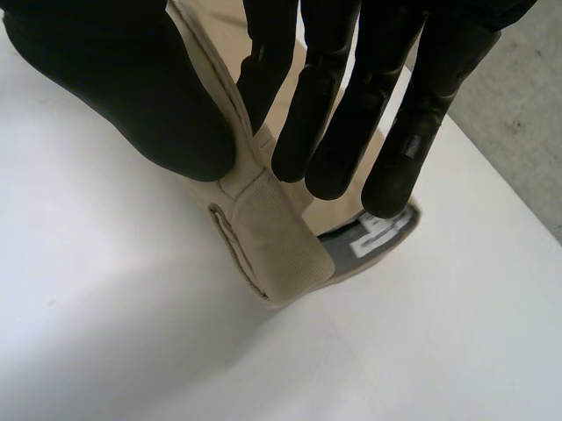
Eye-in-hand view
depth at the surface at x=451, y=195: 57.4 cm
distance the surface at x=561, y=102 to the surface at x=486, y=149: 13.3 cm
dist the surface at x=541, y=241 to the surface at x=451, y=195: 18.6 cm
